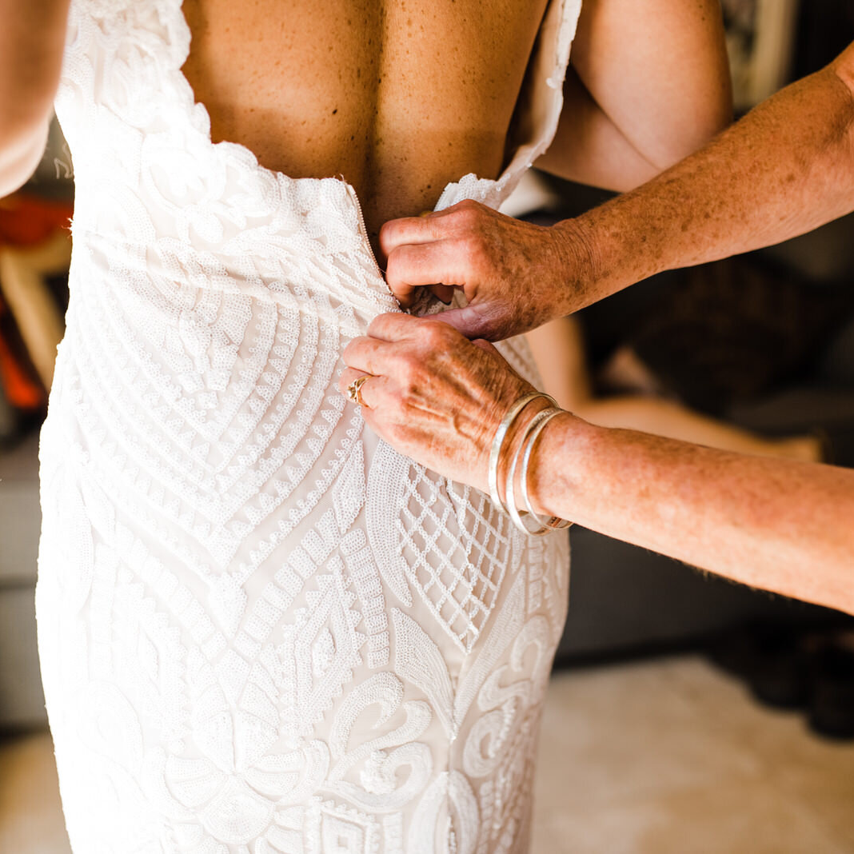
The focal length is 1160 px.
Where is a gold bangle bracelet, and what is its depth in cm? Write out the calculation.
Position in the image: (527, 480)
Endpoints: (536, 425), (543, 532)
Apparent size = √((543 - 536)² + (532 - 425)²) = 107 px
Physical size ≈ 5.4 cm
Depth = focal length · physical size / apparent size = 1160 · 5.4 / 107 = 58.5 cm
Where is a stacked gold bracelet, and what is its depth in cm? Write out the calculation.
Position in the image: (523, 464)
Endpoints: (521, 397), (523, 529)
Apparent size = √((523 - 521)² + (529 - 397)²) = 132 px
Physical size ≈ 6.4 cm
Depth = focal length · physical size / apparent size = 1160 · 6.4 / 132 = 56.2 cm
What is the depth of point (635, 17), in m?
0.728
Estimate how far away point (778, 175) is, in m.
0.741
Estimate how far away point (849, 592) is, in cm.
49.9
